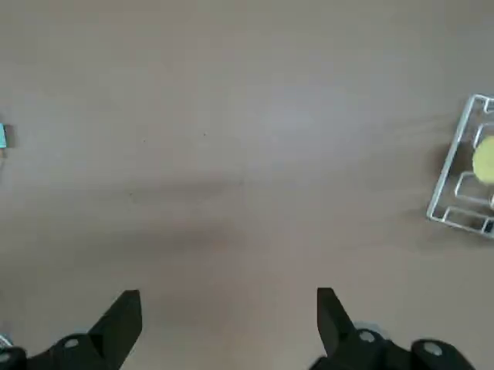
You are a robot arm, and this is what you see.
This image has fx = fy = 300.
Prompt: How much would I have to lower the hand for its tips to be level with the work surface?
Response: 38.7 centimeters.

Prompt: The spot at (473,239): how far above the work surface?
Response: 0.0 centimeters.

